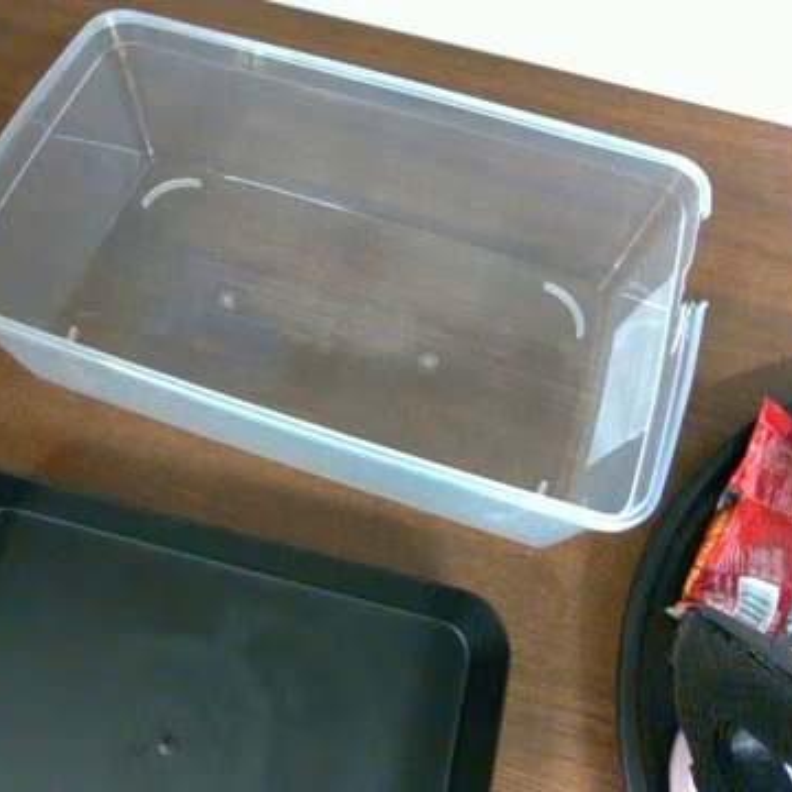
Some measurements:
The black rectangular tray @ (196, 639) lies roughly 25.8 centimetres from the fingertips.
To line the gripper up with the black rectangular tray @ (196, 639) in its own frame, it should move 6.3 centimetres to the left and 17.6 centimetres down.
